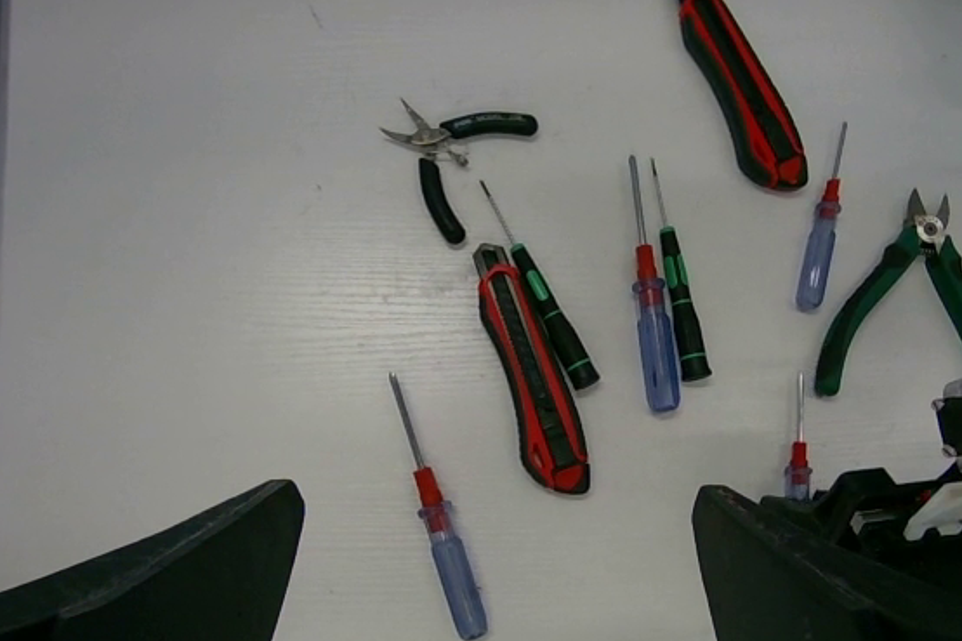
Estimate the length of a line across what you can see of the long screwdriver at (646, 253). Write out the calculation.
Actual size ≈ 16.5 cm
Edge pixels: (635, 156), (664, 410)
Size in the image = √((664 - 635)² + (410 - 156)²) = 256 px
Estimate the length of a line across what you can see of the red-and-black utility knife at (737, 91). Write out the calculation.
Actual size ≈ 3.3 cm
Edge pixels: (717, 100), (768, 78)
Size in the image = √((768 - 717)² + (100 - 78)²) = 56 px
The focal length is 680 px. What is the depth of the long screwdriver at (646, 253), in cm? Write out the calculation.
Depth = focal length · actual size / size in the image = 680 · 16.5 / 256 = 43.8 cm
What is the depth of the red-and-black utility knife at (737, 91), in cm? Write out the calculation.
Depth = focal length · actual size / size in the image = 680 · 3.3 / 56 = 40.1 cm
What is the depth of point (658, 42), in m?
0.444
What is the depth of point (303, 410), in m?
0.409
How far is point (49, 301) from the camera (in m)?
0.410
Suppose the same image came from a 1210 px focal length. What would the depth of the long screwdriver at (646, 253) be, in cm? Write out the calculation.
Depth = focal length · actual size / size in the image = 1210 · 16.5 / 256 = 78.0 cm
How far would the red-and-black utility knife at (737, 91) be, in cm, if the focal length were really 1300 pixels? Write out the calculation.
Depth = focal length · actual size / size in the image = 1300 · 3.3 / 56 = 76.6 cm
